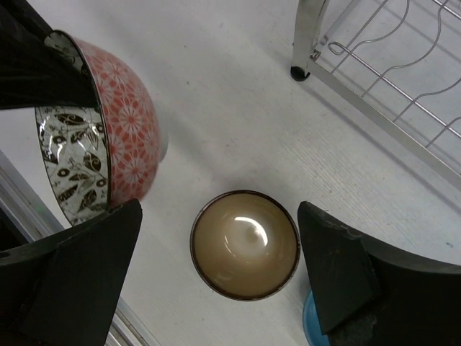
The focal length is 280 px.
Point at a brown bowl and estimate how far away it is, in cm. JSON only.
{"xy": [245, 250], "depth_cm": 33.3}
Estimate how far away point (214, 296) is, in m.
0.353
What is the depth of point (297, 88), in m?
0.331
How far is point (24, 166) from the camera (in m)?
0.408
